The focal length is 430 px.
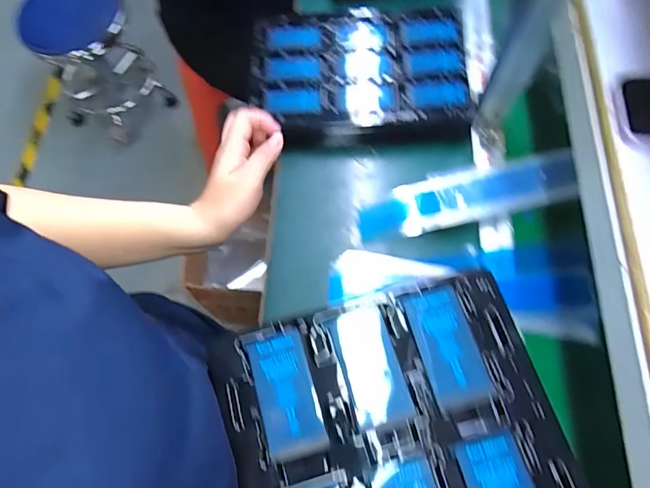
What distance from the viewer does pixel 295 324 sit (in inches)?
13.34

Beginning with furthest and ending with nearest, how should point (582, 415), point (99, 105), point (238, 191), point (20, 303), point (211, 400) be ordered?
1. point (99, 105)
2. point (582, 415)
3. point (238, 191)
4. point (211, 400)
5. point (20, 303)

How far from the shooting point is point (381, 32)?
0.706 metres

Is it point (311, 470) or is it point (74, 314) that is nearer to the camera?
point (74, 314)

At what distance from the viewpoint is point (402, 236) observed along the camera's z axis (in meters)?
0.584

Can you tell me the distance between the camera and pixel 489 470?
0.965 feet

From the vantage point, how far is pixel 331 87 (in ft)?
2.174

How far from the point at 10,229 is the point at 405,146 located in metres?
0.550

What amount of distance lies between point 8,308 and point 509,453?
30.7 centimetres

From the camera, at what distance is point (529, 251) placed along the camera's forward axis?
0.597 metres

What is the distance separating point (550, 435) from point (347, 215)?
0.400 metres

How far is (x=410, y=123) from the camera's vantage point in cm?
63.7

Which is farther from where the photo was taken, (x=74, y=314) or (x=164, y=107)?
(x=164, y=107)

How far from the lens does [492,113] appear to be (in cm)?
64.3

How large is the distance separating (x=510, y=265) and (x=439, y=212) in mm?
118

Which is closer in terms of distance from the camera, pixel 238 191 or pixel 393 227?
pixel 238 191

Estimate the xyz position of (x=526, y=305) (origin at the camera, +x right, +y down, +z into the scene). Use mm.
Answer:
(259, 79, 562)

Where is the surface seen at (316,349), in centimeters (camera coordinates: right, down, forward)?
(-0.7, 8.0, 32.8)

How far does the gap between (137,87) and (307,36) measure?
0.993 metres

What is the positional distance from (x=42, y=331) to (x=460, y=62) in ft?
2.184

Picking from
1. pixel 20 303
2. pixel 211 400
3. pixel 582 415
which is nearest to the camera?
pixel 20 303

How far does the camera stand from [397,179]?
0.623 m

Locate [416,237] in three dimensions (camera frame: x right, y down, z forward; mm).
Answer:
(123, -9, 587)
